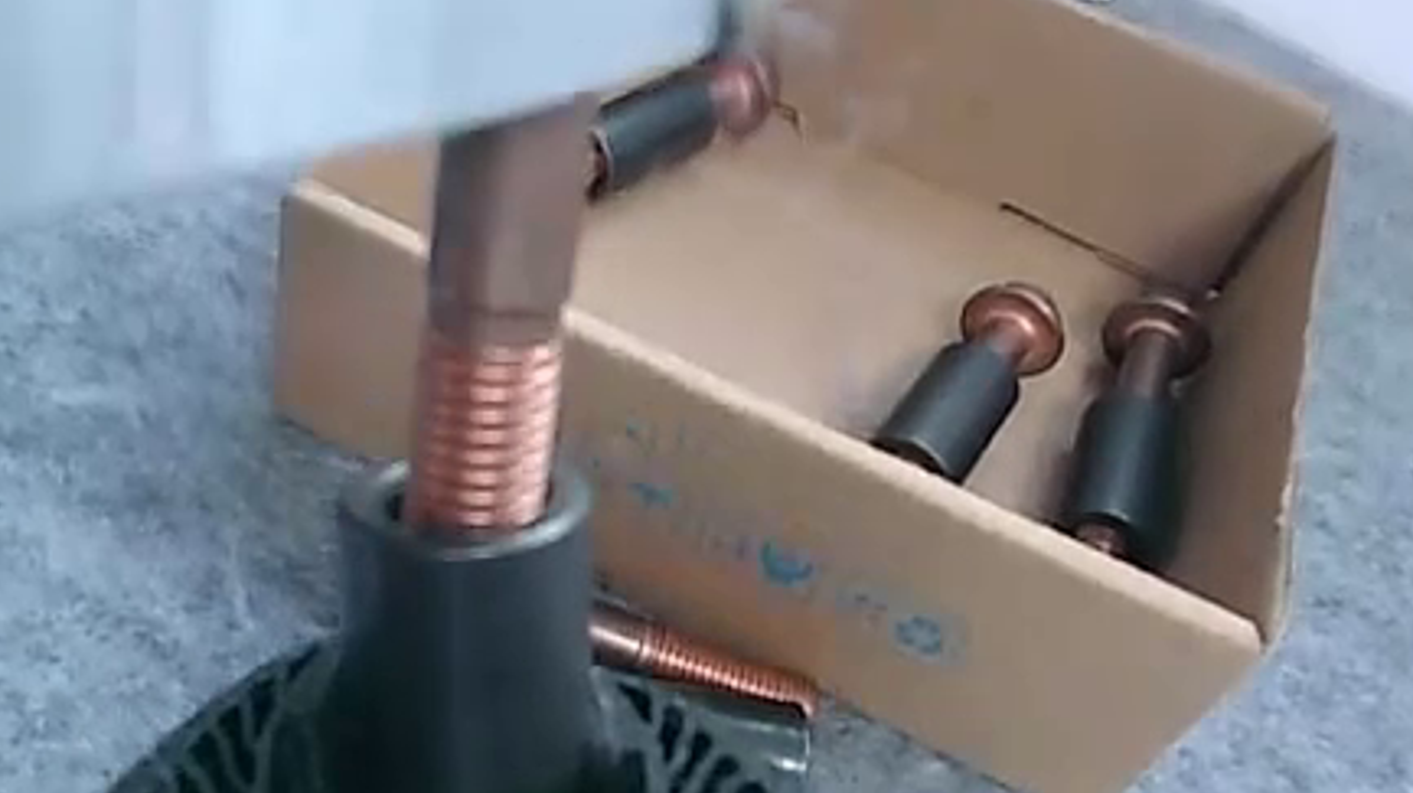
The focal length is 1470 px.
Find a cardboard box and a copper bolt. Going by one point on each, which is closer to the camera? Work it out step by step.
Cardboard box: pixel (990, 128), depth ≈ 32.5 cm
Copper bolt: pixel (1013, 314), depth ≈ 28.8 cm
Comparison: 28.8 < 32.5
Closer to the camera: copper bolt
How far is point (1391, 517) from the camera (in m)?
0.296
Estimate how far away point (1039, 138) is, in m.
0.321
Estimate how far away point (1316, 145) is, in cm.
29.6
